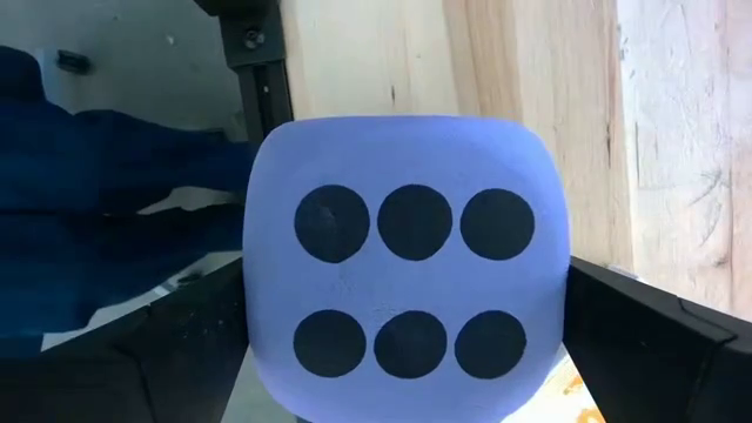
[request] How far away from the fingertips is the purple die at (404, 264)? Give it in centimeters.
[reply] 2.3
